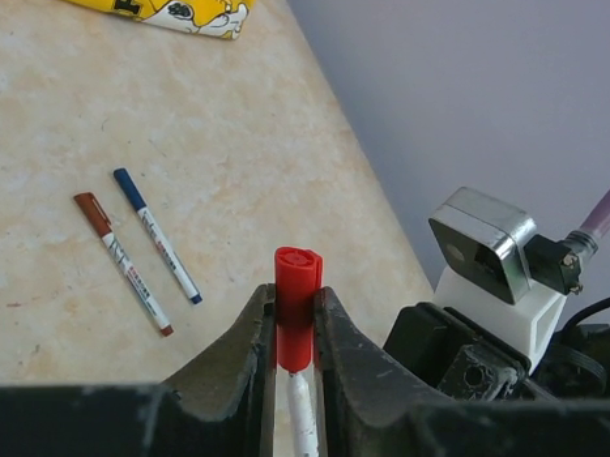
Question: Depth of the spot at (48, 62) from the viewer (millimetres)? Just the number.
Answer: 460

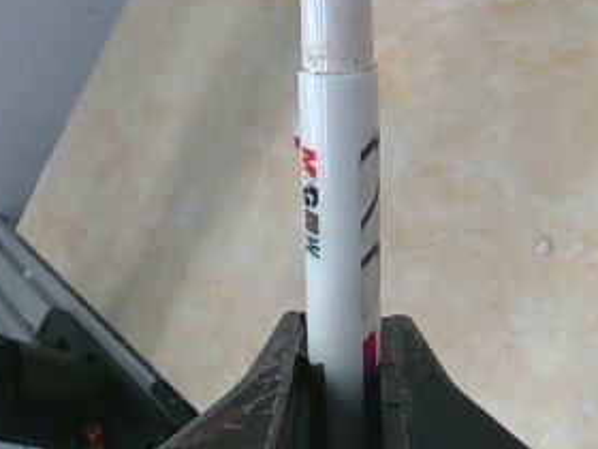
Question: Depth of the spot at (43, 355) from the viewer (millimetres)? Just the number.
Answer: 525

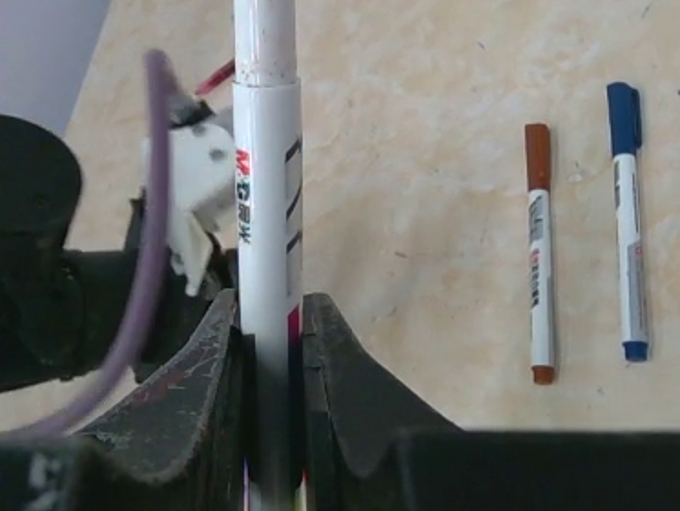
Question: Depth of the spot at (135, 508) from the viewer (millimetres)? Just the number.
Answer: 42

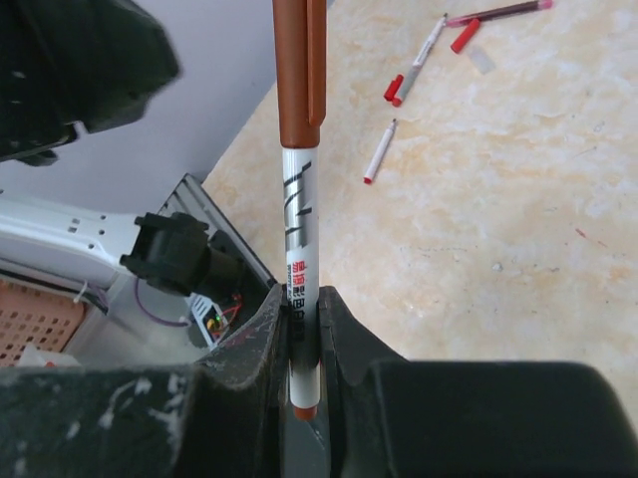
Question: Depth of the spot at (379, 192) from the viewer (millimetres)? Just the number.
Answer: 447

